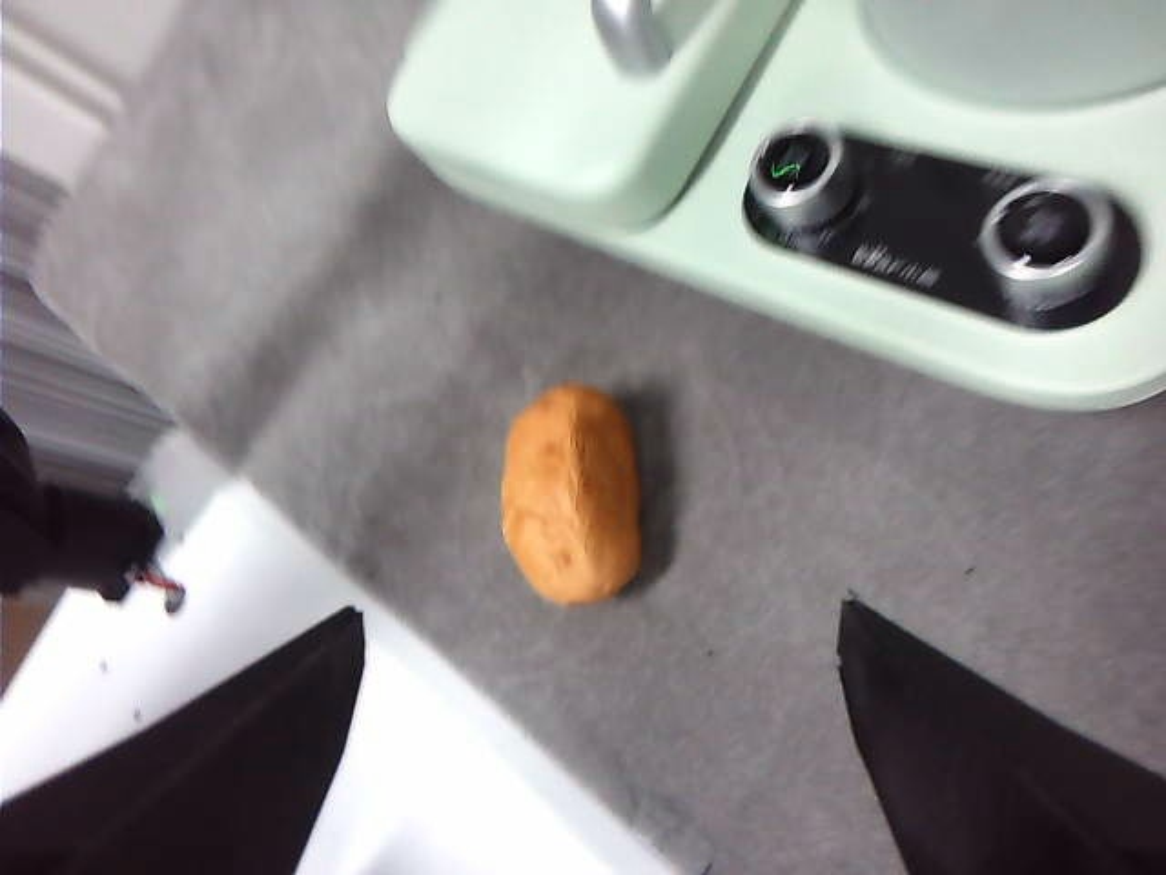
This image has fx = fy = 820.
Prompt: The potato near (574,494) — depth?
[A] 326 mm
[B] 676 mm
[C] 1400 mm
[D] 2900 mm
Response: A

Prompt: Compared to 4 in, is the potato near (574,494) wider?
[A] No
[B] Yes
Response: A

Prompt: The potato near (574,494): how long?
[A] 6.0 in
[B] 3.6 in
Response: B

